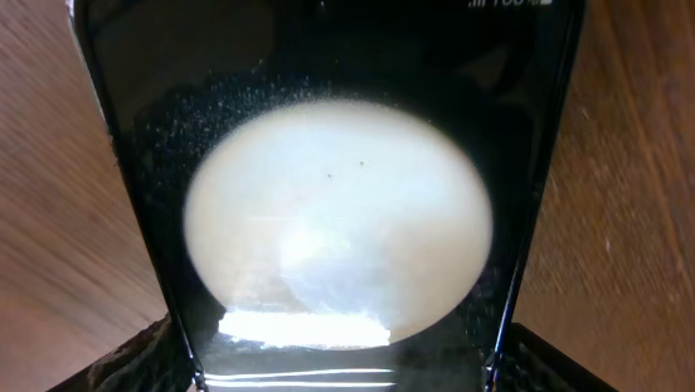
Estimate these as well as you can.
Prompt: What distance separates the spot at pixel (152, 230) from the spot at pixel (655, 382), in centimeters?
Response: Around 18.7 cm, point to point.

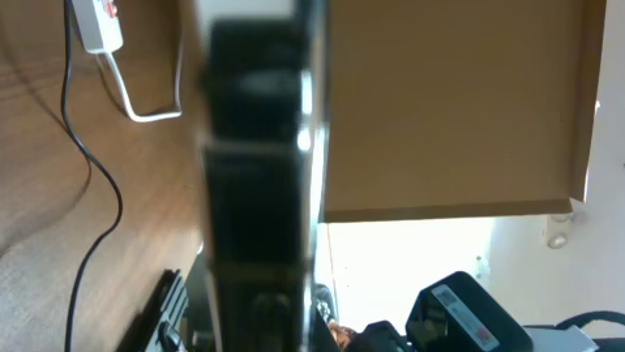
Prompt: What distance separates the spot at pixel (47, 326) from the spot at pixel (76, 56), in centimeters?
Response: Around 28.1 cm, point to point.

